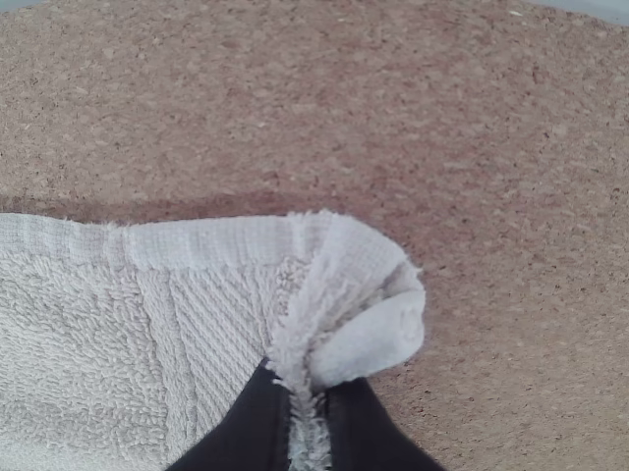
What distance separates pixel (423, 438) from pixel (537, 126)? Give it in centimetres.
6.6cm
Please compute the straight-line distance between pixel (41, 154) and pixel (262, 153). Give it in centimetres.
4.7cm
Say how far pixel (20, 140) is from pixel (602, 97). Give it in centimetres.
11.3cm
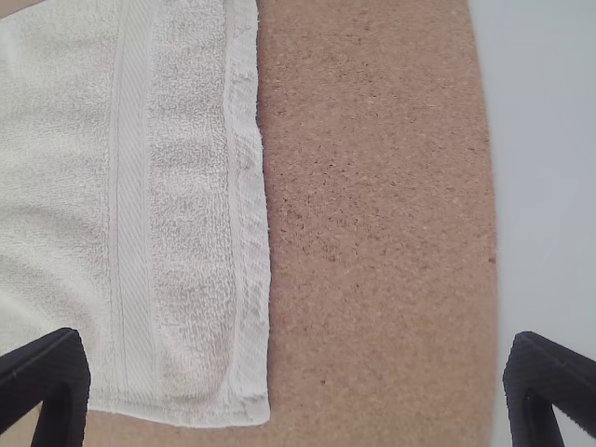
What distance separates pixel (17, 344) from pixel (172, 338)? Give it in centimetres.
12.1cm
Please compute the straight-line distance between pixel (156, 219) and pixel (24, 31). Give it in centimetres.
19.4cm
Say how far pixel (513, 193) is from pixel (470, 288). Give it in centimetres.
5.0cm
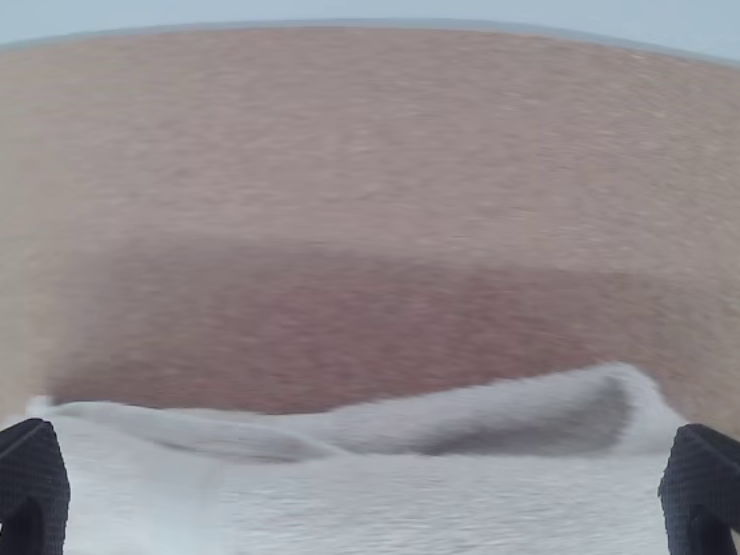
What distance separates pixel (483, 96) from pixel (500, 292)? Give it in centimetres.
6.9cm
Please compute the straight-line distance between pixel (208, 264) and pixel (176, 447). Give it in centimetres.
6.8cm
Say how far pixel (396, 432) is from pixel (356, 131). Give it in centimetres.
10.5cm
